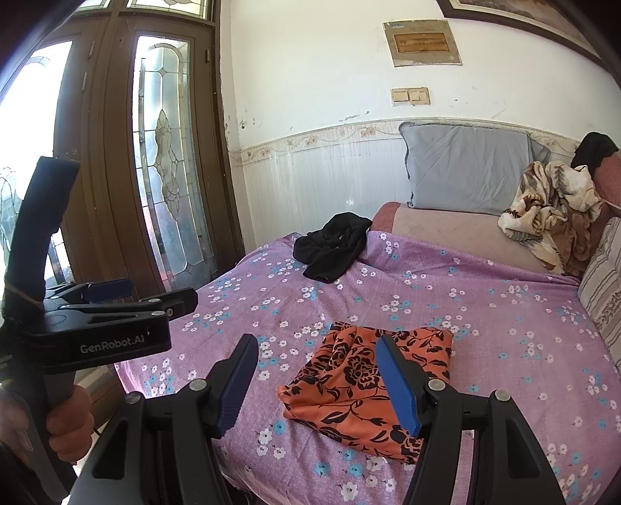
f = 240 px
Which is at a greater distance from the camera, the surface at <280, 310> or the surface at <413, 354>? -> The surface at <280, 310> is farther.
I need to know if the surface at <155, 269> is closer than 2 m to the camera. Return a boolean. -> true
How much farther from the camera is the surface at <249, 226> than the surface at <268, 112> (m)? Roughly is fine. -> My estimate is 0.36 m.
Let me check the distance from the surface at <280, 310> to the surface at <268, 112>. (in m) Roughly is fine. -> That's roughly 1.13 m.
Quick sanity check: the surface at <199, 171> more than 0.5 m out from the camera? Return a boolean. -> true
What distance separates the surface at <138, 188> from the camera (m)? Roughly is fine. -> The camera is 0.81 m from the surface at <138, 188>.
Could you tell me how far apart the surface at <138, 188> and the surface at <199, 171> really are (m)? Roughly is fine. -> ~0.38 m
